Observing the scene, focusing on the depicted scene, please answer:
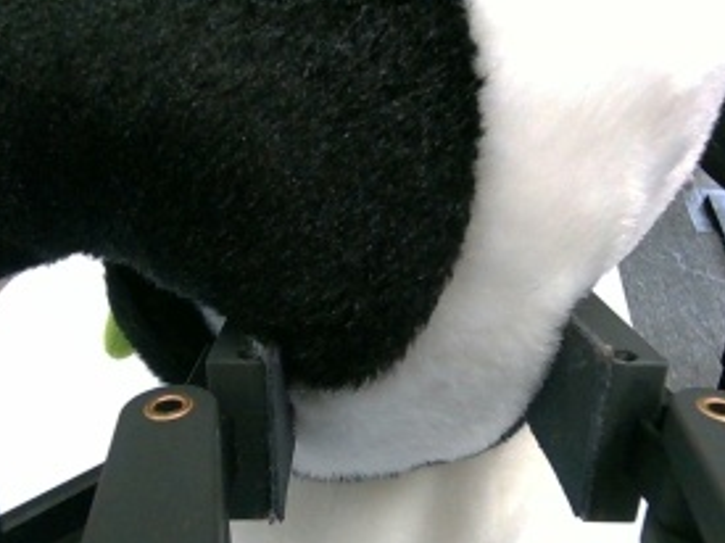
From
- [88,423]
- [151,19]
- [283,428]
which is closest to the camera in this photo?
[151,19]

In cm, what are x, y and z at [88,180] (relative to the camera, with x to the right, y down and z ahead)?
(-3.2, -1.0, 6.6)

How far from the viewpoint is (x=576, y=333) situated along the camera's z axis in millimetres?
84

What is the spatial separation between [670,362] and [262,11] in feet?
3.861

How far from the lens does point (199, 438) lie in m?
0.062

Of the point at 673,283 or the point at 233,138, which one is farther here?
the point at 673,283

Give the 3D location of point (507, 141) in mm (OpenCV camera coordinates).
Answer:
(17, -15, 66)

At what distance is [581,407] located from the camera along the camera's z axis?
81 mm

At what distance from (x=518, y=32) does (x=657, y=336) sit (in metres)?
1.191

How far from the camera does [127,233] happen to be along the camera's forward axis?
70mm

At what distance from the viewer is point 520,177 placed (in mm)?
68

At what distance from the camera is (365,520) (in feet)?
0.334

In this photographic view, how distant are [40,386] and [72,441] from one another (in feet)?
0.123

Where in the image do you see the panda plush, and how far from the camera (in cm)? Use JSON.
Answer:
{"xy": [539, 154], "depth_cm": 6.7}

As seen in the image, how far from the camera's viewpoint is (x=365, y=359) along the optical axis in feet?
0.256

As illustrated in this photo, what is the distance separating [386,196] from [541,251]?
2.3 centimetres

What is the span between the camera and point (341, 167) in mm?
64
